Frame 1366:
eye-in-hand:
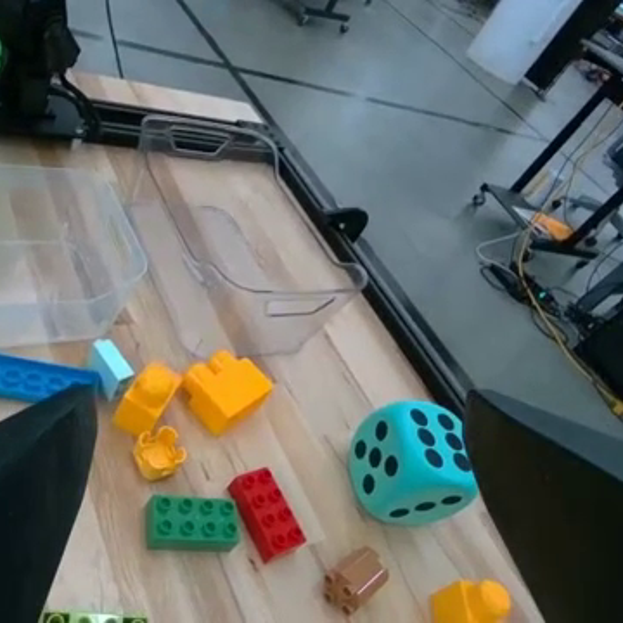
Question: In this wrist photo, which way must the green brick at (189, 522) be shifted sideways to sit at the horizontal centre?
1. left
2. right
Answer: 2

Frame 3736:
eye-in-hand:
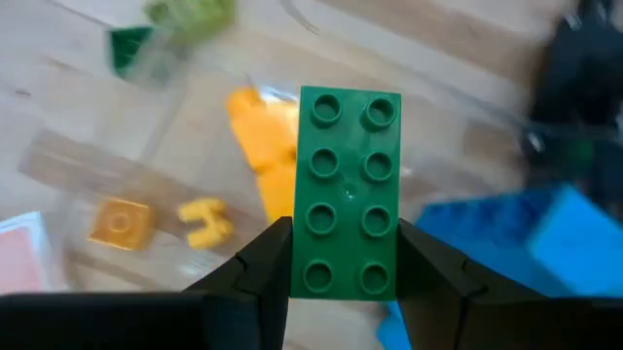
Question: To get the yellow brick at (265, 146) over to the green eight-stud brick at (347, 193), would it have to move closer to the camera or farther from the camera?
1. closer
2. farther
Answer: 1

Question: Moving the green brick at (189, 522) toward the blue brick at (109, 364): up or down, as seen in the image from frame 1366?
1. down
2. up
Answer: 2

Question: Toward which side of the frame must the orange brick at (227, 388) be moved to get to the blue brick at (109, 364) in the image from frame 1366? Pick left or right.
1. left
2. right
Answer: 1

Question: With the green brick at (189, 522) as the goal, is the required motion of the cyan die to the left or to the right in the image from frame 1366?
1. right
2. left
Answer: 2

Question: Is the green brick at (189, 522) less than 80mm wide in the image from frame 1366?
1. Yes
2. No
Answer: 1

